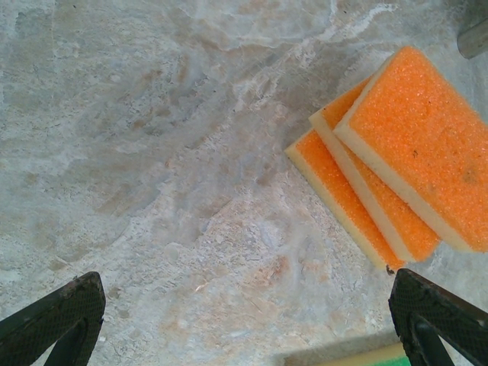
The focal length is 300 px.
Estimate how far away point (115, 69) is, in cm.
18.4
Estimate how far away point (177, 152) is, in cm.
19.0
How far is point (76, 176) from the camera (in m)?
0.171
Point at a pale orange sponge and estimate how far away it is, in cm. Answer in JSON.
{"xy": [409, 126], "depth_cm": 16.7}
